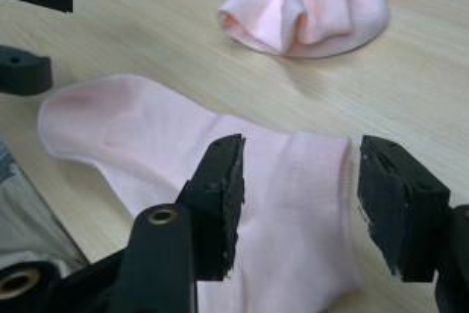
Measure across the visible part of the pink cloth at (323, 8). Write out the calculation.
Real size ~ 9.5 cm
Opposite edges: (220, 8), (387, 8)
Apparent size = 387 - 220 = 167 px
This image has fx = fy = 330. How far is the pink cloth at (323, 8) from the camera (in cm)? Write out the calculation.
Depth = focal length * real size / apparent size = 330 * 9.5 / 167 = 18.8 cm
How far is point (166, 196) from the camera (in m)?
0.17
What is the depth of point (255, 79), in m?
0.19
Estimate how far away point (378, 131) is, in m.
0.16
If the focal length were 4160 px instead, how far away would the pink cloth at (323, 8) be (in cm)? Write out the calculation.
Depth = focal length * real size / apparent size = 4160 * 9.5 / 167 = 236.6 cm
